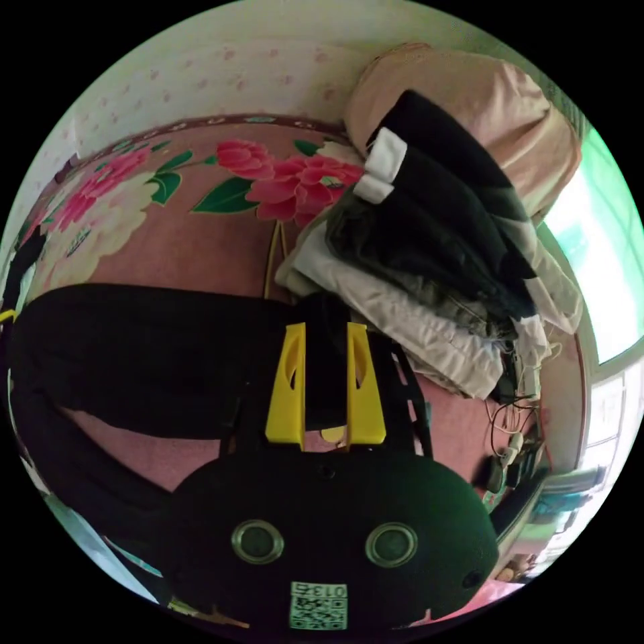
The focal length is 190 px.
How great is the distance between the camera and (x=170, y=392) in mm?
232

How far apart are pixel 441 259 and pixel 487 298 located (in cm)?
10.5

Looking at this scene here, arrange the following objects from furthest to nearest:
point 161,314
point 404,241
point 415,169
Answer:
point 161,314, point 404,241, point 415,169

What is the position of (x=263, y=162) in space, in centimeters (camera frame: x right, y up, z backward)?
(-21.8, 60.2, -51.1)

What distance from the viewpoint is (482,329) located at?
24.3cm

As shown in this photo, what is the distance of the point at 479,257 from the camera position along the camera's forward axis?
0.161m

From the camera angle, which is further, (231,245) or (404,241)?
(231,245)

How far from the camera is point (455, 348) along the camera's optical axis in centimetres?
27.0

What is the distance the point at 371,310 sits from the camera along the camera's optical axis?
27.0 cm

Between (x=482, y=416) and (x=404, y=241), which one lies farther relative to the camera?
(x=482, y=416)

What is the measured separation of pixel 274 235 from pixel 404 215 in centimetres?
33.1

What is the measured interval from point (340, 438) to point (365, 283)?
0.252 meters

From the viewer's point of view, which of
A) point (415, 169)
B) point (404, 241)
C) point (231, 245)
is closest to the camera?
point (415, 169)

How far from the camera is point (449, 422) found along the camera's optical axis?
361 mm

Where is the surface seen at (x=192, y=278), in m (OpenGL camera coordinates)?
(-0.260, 0.097, -0.316)

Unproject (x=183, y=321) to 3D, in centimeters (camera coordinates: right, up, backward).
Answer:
(-24.0, 1.0, -27.4)

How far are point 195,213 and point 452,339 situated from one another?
0.635m

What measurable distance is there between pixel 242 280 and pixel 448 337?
387 millimetres

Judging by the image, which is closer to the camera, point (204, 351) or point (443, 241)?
point (443, 241)

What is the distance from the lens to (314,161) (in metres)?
0.583

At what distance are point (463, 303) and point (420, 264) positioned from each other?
106 mm

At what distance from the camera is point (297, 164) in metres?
0.546

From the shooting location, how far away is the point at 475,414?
1.286ft
